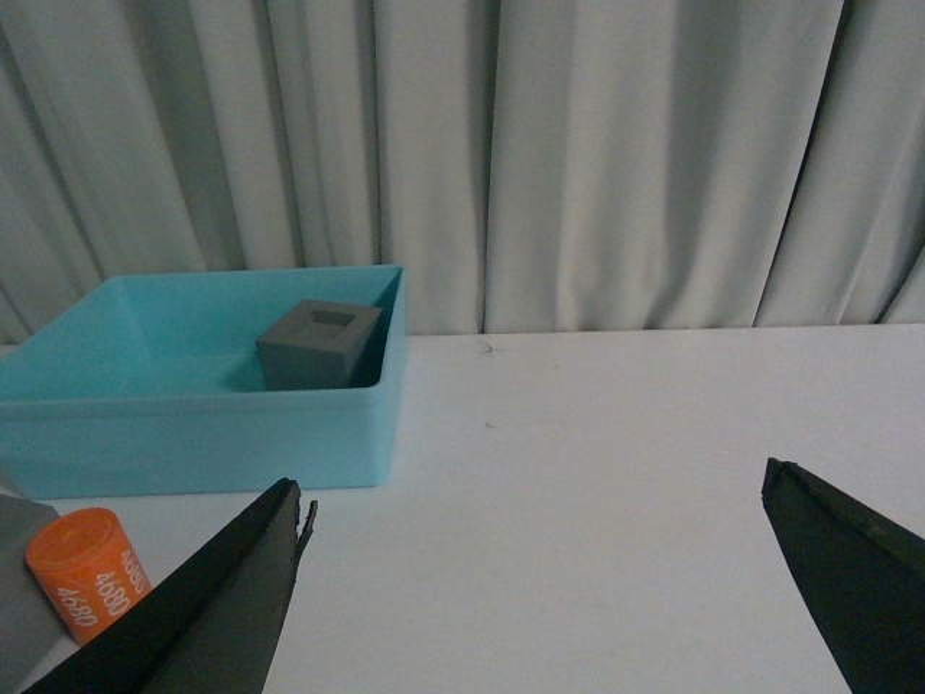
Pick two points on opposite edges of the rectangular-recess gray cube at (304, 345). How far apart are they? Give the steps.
Actual size ≈ 9.7 cm
Edges: (257, 345), (366, 345)
Apparent size = 366 − 257 = 109 px
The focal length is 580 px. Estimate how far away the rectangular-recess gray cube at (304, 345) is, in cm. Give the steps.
Depth = focal length × actual size ÷ apparent size = 580 × 9.7 ÷ 109 = 51.6 cm
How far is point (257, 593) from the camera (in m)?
0.083
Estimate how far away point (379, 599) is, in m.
0.385
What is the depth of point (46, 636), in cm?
36.2
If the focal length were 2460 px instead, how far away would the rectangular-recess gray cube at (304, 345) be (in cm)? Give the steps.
Depth = focal length × actual size ÷ apparent size = 2460 × 9.7 ÷ 109 = 218.9 cm
